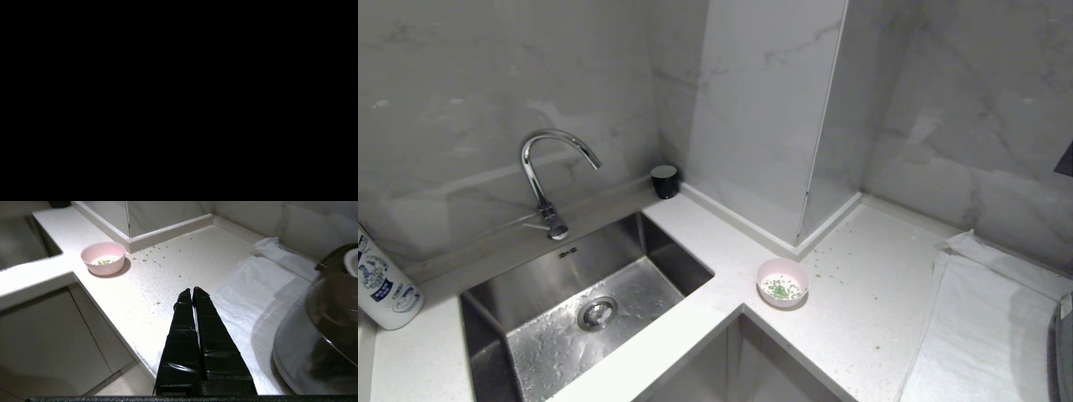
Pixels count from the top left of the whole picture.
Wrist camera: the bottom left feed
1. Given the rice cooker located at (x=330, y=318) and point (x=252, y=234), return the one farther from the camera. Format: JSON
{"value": "point (x=252, y=234)"}
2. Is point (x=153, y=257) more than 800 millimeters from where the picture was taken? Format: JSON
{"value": false}
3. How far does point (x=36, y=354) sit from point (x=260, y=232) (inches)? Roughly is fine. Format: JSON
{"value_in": 36}
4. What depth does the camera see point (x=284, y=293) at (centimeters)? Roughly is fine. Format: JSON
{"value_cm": 49}
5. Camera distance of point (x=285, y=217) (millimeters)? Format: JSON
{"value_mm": 588}
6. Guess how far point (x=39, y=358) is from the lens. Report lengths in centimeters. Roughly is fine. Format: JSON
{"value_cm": 63}
